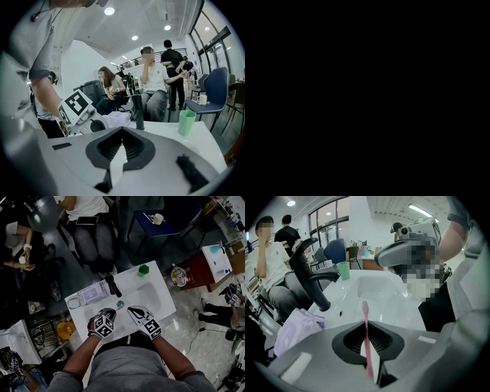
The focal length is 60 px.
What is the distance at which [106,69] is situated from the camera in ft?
3.175

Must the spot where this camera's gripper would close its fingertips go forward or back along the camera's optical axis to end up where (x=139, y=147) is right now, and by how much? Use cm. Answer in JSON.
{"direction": "back", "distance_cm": 4.5}

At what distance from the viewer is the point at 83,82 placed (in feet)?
6.855

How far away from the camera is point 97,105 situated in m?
0.904

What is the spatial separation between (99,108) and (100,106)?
3.5 cm

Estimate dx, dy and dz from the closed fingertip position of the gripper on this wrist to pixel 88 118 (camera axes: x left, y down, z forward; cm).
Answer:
(10.8, 1.3, 6.3)

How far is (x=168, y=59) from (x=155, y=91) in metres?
0.937

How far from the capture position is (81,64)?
1.946 m

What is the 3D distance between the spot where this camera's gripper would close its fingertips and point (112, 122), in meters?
0.222

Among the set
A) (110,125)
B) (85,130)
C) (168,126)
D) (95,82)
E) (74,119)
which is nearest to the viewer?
(74,119)

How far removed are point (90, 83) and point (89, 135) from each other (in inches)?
59.72

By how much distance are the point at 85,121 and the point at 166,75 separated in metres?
0.954

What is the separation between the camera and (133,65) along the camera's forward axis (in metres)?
5.763

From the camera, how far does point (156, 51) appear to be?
409.0 centimetres

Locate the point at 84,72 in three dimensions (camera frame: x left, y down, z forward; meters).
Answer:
(1.697, -1.167, 2.128)

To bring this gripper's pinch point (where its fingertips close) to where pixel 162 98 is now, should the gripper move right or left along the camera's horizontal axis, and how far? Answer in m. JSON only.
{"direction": "right", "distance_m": 0.368}

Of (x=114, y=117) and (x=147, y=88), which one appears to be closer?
(x=114, y=117)

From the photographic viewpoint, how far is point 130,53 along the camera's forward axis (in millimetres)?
5493

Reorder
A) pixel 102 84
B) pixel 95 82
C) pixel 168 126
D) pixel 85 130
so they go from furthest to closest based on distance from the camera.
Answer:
pixel 102 84 → pixel 95 82 → pixel 168 126 → pixel 85 130

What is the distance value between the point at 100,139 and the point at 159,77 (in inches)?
34.05

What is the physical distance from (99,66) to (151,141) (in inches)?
141.55

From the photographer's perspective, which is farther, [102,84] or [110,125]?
[102,84]

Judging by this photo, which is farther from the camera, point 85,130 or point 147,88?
point 147,88

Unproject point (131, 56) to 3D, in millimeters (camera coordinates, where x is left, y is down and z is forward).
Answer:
(-951, -4708, 5621)

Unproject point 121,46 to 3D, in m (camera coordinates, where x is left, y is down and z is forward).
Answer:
(0.235, -5.397, 4.813)

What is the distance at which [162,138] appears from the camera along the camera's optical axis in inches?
2.48

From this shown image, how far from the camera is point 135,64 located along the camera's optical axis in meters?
5.526
